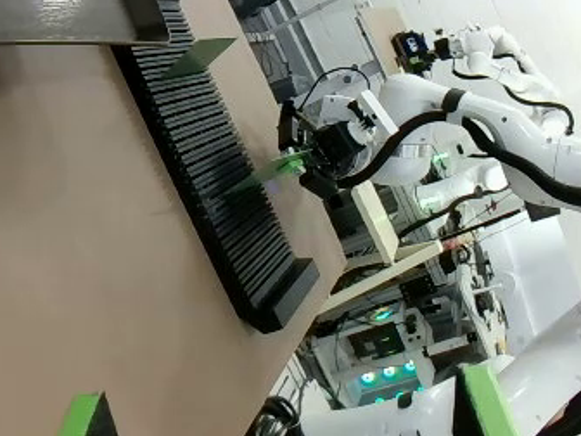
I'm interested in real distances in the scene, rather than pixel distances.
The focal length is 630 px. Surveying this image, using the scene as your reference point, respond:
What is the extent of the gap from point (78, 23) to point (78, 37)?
0.59 inches

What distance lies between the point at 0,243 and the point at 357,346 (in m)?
2.57

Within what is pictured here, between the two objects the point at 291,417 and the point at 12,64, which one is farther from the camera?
the point at 291,417

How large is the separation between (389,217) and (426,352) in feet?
2.40

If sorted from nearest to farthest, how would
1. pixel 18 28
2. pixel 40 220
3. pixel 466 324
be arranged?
pixel 18 28 → pixel 40 220 → pixel 466 324

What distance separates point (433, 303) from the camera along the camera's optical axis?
9.416 feet

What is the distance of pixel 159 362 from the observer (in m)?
0.59

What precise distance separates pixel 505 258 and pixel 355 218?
90.7cm

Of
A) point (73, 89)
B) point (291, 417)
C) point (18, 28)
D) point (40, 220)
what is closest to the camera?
point (18, 28)

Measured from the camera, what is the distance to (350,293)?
2363mm

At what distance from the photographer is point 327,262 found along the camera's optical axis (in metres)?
1.06

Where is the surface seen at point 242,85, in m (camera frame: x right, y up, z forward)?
(-0.076, 0.214, 0.997)

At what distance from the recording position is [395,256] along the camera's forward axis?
7.367 feet

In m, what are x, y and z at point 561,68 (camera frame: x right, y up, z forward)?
(1.661, 0.910, 3.529)

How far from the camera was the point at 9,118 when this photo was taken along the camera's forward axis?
1.690 feet

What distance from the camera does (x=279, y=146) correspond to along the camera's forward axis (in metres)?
0.97

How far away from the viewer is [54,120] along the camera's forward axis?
1.865 feet

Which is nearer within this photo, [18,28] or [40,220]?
[18,28]

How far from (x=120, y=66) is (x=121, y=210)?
0.639 ft

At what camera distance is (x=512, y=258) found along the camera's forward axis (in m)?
2.89

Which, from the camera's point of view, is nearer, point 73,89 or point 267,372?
point 73,89

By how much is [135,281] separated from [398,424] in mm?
536

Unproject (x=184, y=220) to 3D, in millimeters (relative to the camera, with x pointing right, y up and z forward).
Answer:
(-122, -3, 715)
